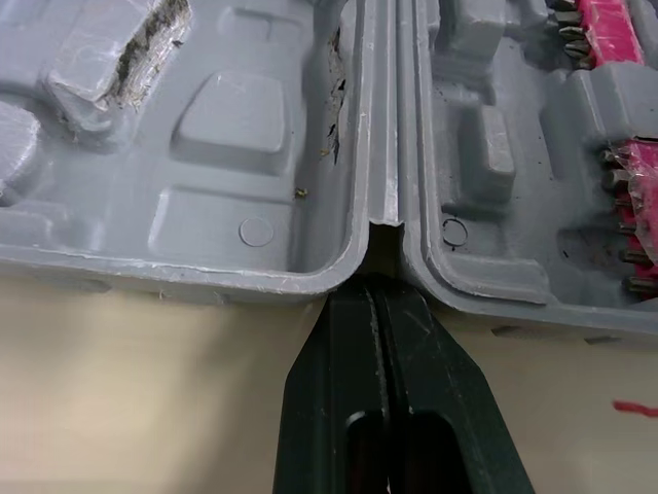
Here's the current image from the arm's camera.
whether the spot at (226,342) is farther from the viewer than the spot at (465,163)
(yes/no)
No.

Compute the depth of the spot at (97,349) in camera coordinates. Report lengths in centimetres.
8.6 centimetres.

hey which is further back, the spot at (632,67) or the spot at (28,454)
The spot at (632,67).

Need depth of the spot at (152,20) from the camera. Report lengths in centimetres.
10.7 centimetres.

